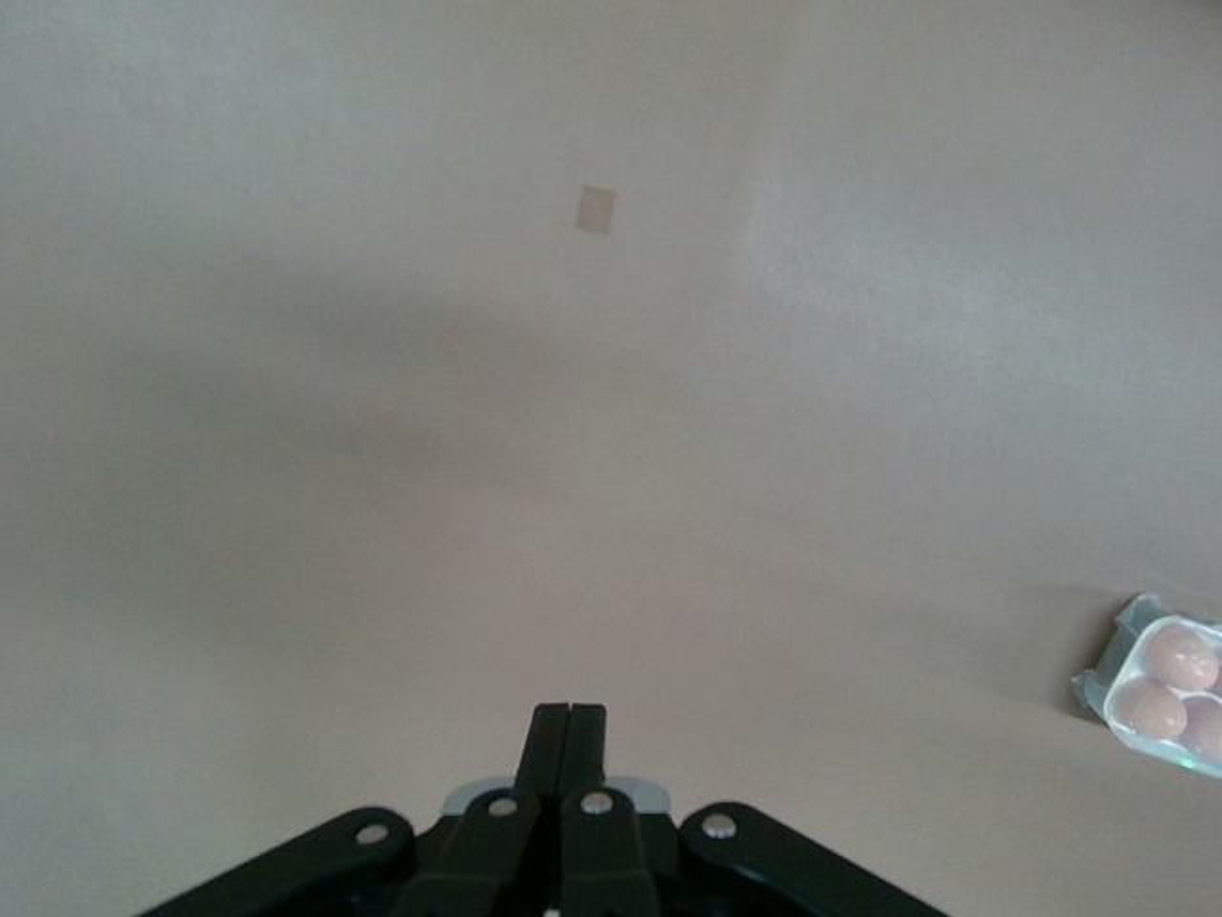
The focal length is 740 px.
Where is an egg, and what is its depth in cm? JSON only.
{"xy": [1148, 707], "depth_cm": 53.2}
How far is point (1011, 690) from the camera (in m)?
0.585
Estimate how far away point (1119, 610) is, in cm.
56.6
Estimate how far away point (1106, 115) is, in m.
0.483
